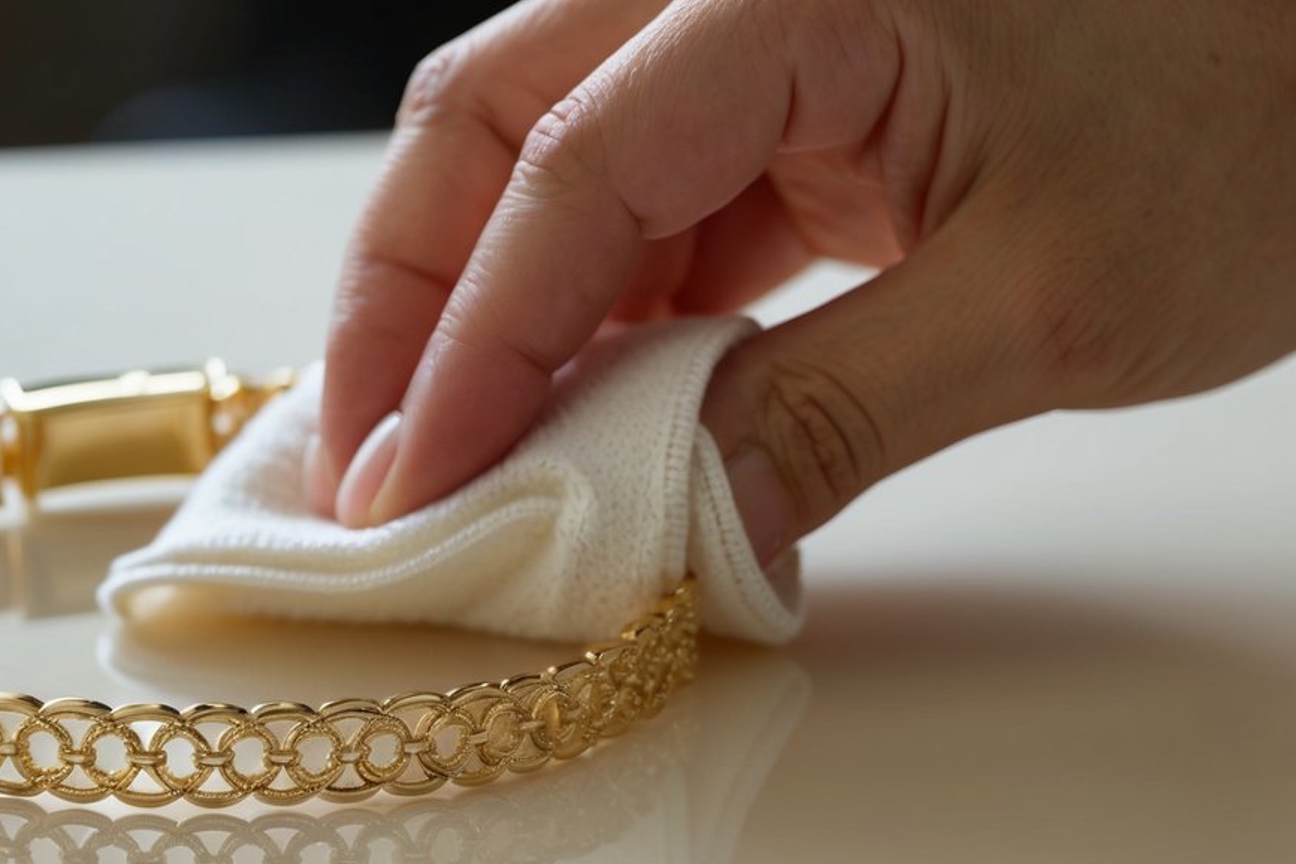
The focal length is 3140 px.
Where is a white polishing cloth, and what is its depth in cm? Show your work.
Pixel: (503, 525)
Edges: (115, 564), (725, 488)
Size in pixels = √((725 − 115)² + (564 − 488)²) = 615 px
Actual size ≈ 4.4 cm
Distance = focal length × actual size ÷ size in pixels = 3140 × 4.4 ÷ 615 = 22.5 cm
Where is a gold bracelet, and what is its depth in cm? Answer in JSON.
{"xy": [160, 730], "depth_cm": 20.6}
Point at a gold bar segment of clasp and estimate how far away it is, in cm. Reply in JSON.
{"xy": [100, 429], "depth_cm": 26.6}
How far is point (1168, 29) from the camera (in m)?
0.219
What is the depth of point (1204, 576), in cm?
24.2
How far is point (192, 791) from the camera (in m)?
0.208
